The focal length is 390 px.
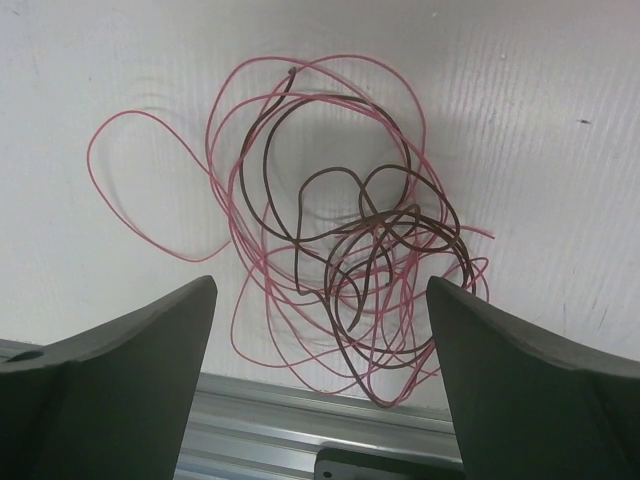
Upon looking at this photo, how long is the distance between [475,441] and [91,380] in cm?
9.3

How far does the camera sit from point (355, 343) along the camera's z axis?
0.233 meters

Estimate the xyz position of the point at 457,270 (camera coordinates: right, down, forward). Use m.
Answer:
(0.075, 0.014, 0.215)

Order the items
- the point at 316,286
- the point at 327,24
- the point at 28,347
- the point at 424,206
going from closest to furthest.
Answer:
the point at 327,24 → the point at 424,206 → the point at 316,286 → the point at 28,347

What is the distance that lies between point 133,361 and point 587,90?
0.206 metres

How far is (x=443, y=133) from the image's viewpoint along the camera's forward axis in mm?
190

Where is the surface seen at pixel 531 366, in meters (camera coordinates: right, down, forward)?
(0.041, 0.024, 0.075)

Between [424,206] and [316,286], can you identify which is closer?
[424,206]

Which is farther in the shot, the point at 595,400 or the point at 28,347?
the point at 28,347

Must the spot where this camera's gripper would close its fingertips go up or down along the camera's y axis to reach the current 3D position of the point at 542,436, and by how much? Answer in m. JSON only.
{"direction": "down", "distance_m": 0.018}

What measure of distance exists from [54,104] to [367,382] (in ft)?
0.832

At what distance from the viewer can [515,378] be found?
0.081 m

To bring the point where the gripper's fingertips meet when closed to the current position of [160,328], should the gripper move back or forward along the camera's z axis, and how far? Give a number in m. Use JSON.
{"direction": "back", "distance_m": 0.048}

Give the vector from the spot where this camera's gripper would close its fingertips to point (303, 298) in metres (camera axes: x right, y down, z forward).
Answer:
(-0.009, 0.015, 0.090)

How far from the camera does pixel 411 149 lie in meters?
0.196

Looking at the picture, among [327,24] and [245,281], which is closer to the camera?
[327,24]

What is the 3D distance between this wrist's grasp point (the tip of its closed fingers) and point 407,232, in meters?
0.079

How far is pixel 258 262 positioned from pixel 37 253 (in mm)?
161

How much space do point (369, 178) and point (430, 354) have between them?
11.4cm

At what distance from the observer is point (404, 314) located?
9.08 inches

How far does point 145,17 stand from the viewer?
0.647 ft

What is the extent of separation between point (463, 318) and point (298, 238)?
12.7 centimetres

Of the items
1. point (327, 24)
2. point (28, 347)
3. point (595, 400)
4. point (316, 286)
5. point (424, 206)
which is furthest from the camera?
point (28, 347)

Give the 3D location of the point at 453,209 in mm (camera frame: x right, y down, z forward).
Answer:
(69, -19, 202)

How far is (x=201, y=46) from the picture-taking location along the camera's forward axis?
0.646 ft

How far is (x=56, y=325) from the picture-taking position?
0.947 ft

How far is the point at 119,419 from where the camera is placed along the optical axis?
8.1 cm
